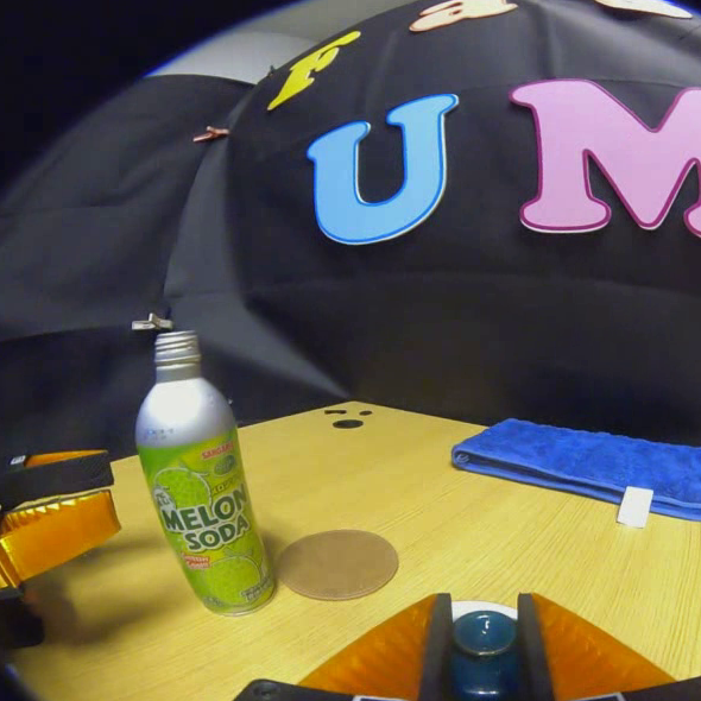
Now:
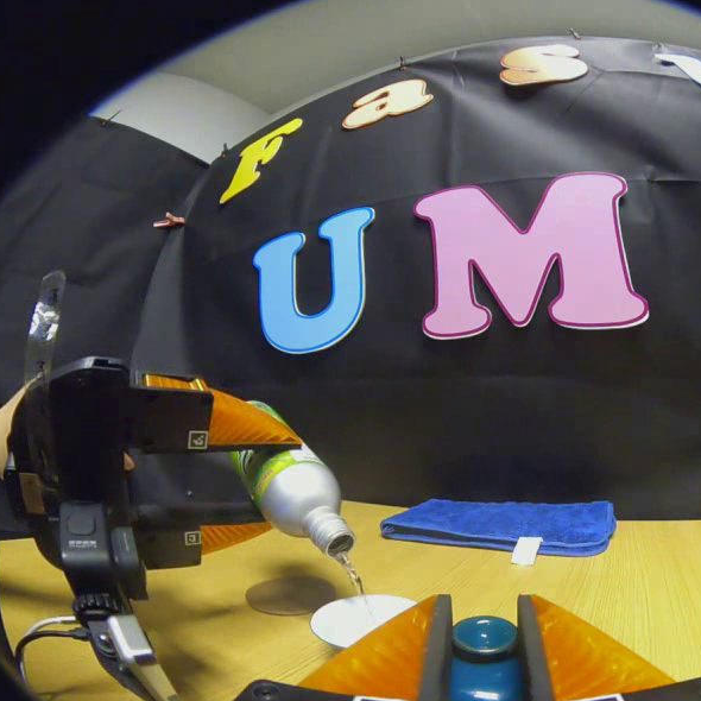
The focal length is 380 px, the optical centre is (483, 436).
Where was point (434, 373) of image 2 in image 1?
[531, 271]
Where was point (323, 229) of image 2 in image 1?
[393, 116]
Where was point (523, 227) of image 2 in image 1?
[652, 126]
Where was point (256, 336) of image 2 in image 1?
[309, 230]
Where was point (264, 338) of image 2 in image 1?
[318, 229]
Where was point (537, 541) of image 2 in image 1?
[648, 494]
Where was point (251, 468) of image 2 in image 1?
moved
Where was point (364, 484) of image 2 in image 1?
[429, 391]
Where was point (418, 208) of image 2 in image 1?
[515, 95]
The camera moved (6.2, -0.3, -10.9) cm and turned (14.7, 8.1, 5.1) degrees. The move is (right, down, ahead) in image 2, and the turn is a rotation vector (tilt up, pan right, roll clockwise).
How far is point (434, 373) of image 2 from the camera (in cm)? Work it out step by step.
Same point in image 1: (531, 271)
Lens distortion: too large to triangulate
Depth by eye ≈ 63.1 cm
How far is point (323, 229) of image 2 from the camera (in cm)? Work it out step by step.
Same point in image 1: (393, 116)
Lens distortion: too large to triangulate
Depth by eye ≈ 62.2 cm
